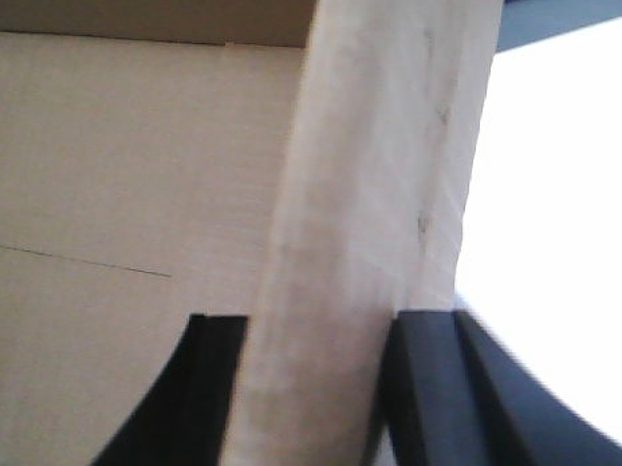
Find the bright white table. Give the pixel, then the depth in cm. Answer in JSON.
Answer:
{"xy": [602, 224], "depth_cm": 67.0}

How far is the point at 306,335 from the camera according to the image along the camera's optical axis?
73 mm

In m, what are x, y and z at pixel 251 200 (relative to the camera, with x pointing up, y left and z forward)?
(0.017, 0.030, 0.338)

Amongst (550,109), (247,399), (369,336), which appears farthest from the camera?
(550,109)

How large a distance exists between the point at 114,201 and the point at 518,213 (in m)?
0.46

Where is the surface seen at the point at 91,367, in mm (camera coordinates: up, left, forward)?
(-67, 109, 345)

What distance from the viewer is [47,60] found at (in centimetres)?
38.7

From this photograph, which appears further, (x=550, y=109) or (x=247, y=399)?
(x=550, y=109)

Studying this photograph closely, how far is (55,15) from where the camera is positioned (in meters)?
0.36

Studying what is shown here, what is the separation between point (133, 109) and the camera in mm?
368

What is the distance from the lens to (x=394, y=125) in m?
0.10

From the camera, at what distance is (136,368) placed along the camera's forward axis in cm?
33.9

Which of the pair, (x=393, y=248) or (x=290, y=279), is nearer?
(x=290, y=279)

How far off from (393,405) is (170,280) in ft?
0.85

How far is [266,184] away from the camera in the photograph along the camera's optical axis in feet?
1.11

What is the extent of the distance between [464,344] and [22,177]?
1.113 feet

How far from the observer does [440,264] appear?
0.20m

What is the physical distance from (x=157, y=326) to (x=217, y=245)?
4.9 centimetres
